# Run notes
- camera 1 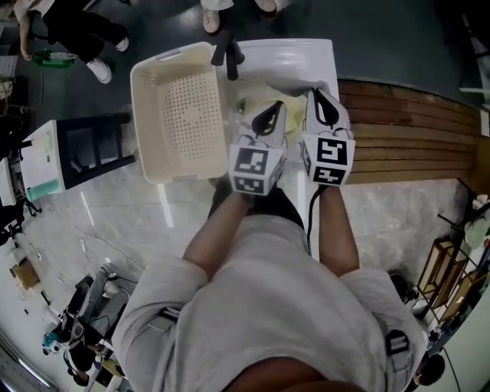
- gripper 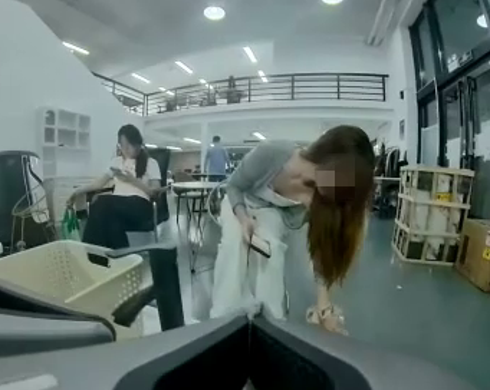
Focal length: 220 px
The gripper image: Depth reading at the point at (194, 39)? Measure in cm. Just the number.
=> 566
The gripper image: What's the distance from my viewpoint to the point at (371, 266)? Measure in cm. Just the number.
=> 168
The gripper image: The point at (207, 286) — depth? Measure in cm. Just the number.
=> 140
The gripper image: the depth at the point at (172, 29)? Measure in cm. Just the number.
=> 532
